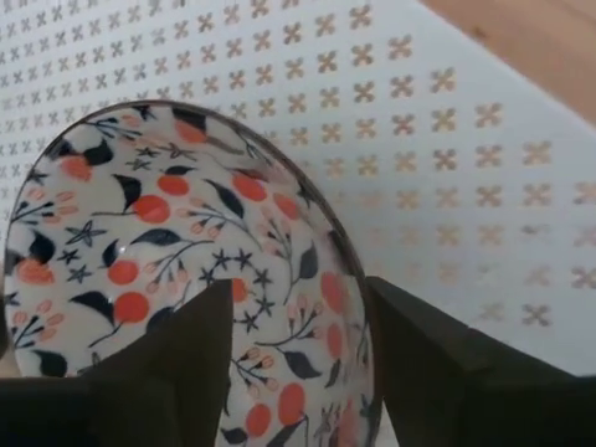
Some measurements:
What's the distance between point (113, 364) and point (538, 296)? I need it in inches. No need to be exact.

About 4 in

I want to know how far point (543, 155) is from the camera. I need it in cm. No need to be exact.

About 11 cm

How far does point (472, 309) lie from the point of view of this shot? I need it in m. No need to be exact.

About 0.12 m

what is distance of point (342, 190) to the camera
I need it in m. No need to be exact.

About 0.13 m

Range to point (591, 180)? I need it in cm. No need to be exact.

About 11 cm

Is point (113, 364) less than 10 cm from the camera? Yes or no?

Yes

